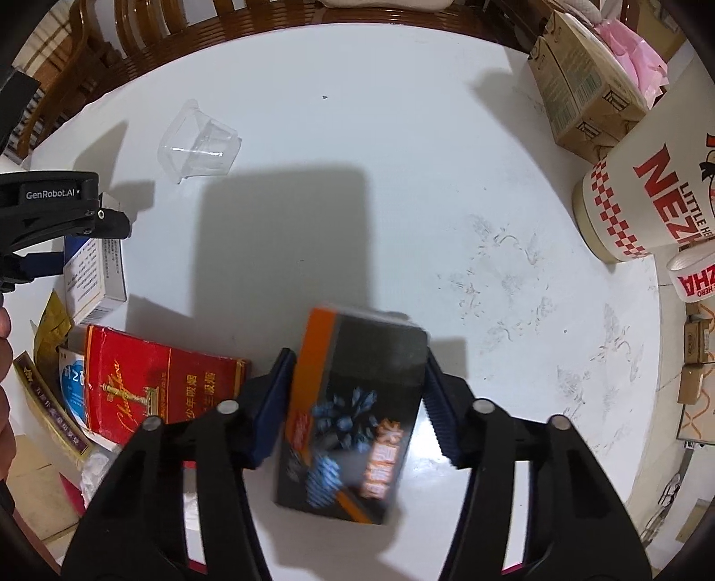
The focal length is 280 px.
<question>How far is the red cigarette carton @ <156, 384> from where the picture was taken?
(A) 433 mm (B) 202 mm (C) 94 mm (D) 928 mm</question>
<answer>C</answer>
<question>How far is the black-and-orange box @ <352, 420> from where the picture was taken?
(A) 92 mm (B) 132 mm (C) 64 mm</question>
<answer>A</answer>
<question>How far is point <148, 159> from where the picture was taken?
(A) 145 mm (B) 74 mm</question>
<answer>A</answer>
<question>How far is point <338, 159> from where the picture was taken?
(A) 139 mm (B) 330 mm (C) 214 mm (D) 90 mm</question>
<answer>A</answer>
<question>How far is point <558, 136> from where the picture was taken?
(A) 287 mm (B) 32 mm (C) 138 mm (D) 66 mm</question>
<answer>C</answer>
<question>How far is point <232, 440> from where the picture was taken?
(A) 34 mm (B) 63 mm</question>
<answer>B</answer>
